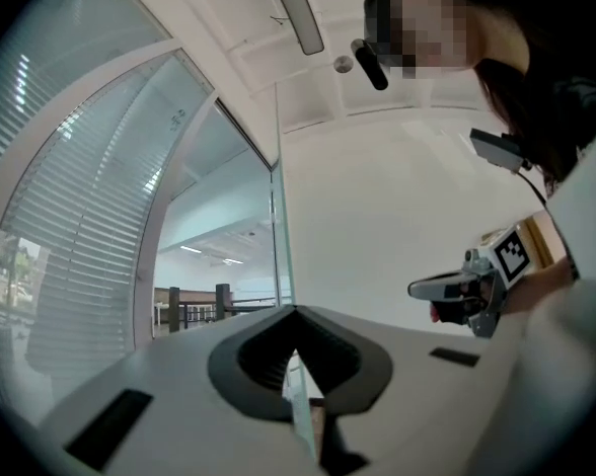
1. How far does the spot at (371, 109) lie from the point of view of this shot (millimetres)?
That's 1863 mm.
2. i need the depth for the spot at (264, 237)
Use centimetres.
471.6 cm from the camera.
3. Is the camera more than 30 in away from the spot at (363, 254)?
yes
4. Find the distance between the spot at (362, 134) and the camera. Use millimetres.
The depth is 1735 mm.
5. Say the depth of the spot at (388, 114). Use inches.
About 68.5 in.
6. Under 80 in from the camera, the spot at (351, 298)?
yes
